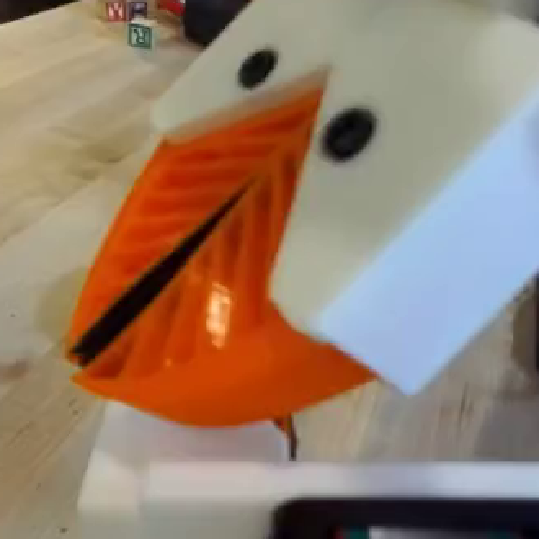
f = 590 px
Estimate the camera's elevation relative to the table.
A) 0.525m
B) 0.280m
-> B
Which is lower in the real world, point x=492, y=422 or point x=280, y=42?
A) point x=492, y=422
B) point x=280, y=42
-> A
